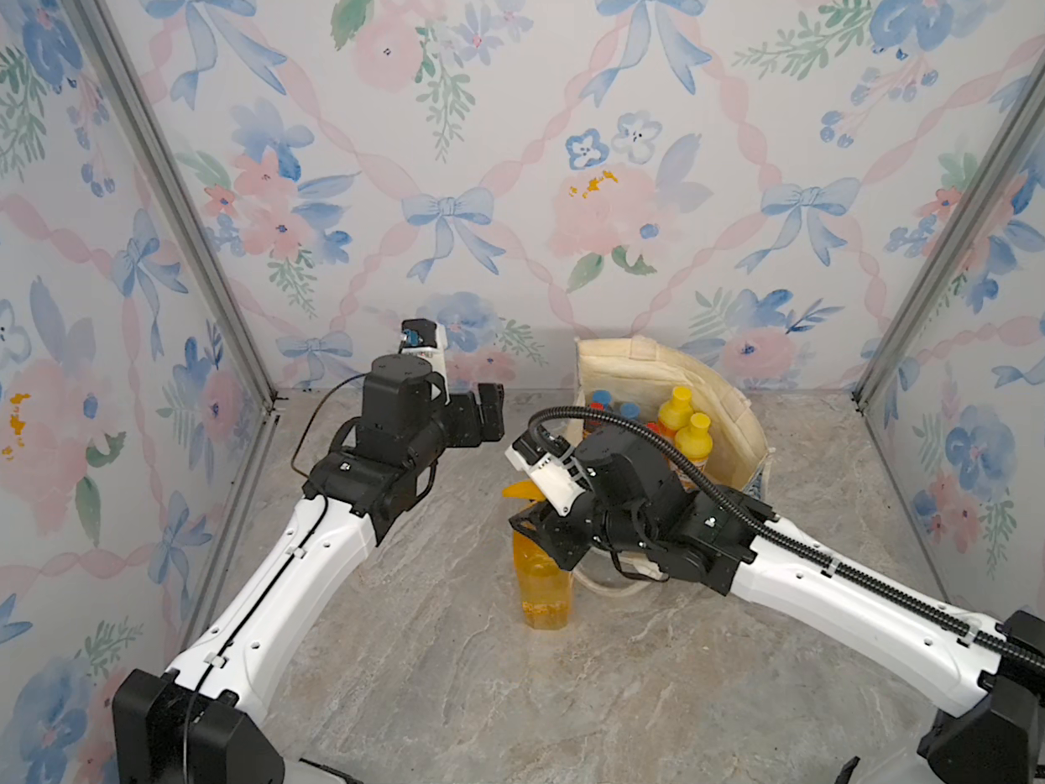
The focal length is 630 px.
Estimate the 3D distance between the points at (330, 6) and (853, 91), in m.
0.693
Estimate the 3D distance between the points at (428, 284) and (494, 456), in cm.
32.2
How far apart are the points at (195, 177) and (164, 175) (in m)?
0.046
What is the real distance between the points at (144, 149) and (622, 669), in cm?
98.3
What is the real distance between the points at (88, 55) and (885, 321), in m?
1.271
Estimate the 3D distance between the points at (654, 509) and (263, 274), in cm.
84.3
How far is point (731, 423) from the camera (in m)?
0.852
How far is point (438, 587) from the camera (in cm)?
97.6
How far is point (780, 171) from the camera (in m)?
0.939
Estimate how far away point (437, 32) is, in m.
0.805
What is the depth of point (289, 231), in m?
1.010
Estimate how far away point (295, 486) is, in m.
1.098
